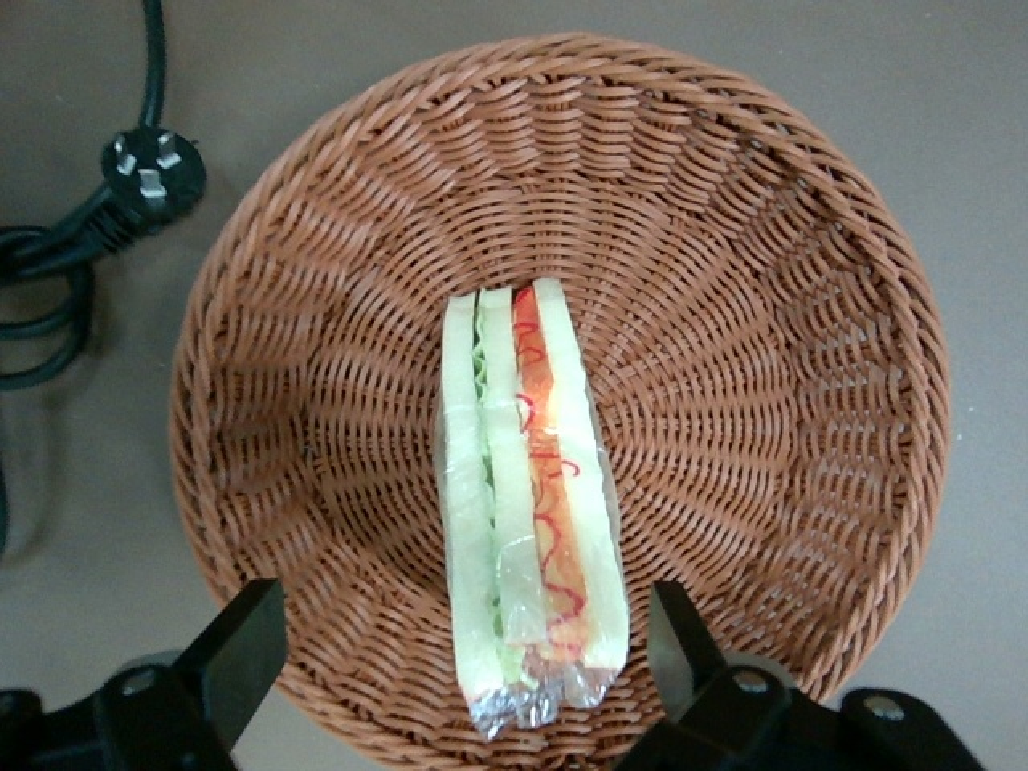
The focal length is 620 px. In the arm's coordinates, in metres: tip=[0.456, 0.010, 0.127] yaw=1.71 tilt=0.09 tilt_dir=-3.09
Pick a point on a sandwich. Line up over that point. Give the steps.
Sandwich: at (530, 498)
Spot straight below the gripper: (476, 566)
Gap right in the image ~ 0.017 m
Gap up in the image ~ 0.017 m
Image right, in the arm's axes = (cos(yaw), sin(yaw)) = (cos(1.71), sin(1.71)) = (-0.139, 0.990)
Image up, in the arm's axes = (-sin(yaw), cos(yaw)) = (-0.990, -0.139)
Move = gap right * image right + gap up * image up = 0.017 * (-0.139, 0.990) + 0.017 * (-0.990, -0.139) = (-0.019, 0.014) m
Goal = tip + move = (0.456, 0.010) + (-0.019, 0.014) = (0.437, 0.024) m
Distance to move = sqrt((-0.019)**2 + 0.014**2) = 0.024 m
Already lined up (within 0.02 m)? 0.024 >= 0.02, so no
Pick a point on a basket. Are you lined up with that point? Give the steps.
Basket: at (771, 322)
Spot straight below the gripper: (476, 566)
Gap right in the image ~ 0.125 m
Gap up in the image ~ 0.073 m
Image right, in the arm's axes = (cos(yaw), sin(yaw)) = (cos(1.71), sin(1.71)) = (-0.139, 0.990)
Image up, in the arm's axes = (-sin(yaw), cos(yaw)) = (-0.990, -0.139)
Move = gap right * image right + gap up * image up = 0.125 * (-0.139, 0.990) + 0.073 * (-0.990, -0.139) = (-0.090, 0.114) m
Goal = tip + move = (0.456, 0.010) + (-0.090, 0.114) = (0.366, 0.124) m
Distance to move = sqrt((-0.090)**2 + 0.114**2) = 0.145 m
Lined up (within 0.02 m)? 0.145 >= 0.02, so no
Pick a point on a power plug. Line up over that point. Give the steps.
Power plug: at (153, 171)
Spot straight below the gripper: (476, 566)
Gap right in the image ~ -0.127 m
Gap up in the image ~ 0.133 m
Image right, in the arm's axes = (cos(yaw), sin(yaw)) = (cos(1.71), sin(1.71)) = (-0.139, 0.990)
Image up, in the arm's axes = (-sin(yaw), cos(yaw)) = (-0.990, -0.139)
Move = gap right * image right + gap up * image up = -0.127 * (-0.139, 0.990) + 0.133 * (-0.990, -0.139) = (-0.114, -0.144) m
Goal = tip + move = (0.456, 0.010) + (-0.114, -0.144) = (0.342, -0.134) m
Distance to move = sqrt((-0.114)**2 + (-0.144)**2) = 0.184 m
Already lined up (within 0.02 m)? 0.184 >= 0.02, so no
